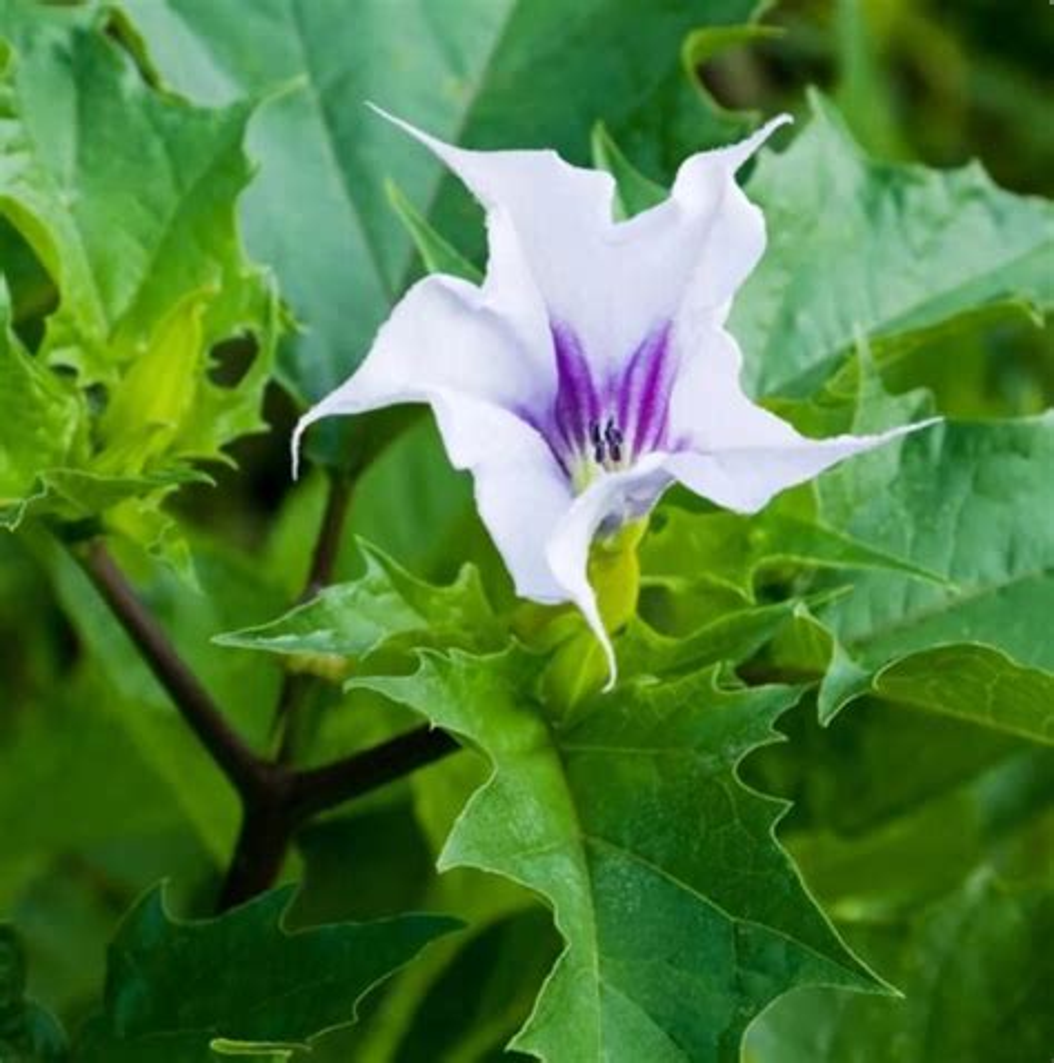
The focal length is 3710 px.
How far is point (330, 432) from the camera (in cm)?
43.3
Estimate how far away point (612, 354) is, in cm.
35.5
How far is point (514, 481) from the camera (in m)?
0.34
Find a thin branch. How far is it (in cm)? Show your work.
Location: (310, 590)
Endpoints: (279, 761), (341, 474)
Size in the image = sqrt((341 - 279)^2 + (761 - 474)^2) = 294 px
Physical size ≈ 3.3 cm
Depth = focal length * physical size / size in the image = 3710 * 3.3 / 294 = 41.6 cm
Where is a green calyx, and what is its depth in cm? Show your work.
Location: (614, 612)
Endpoints: (559, 714), (643, 519)
Size in the image = sqrt((643 - 559)^2 + (714 - 519)^2) = 212 px
Physical size ≈ 2.1 cm
Depth = focal length * physical size / size in the image = 3710 * 2.1 / 212 = 36.8 cm
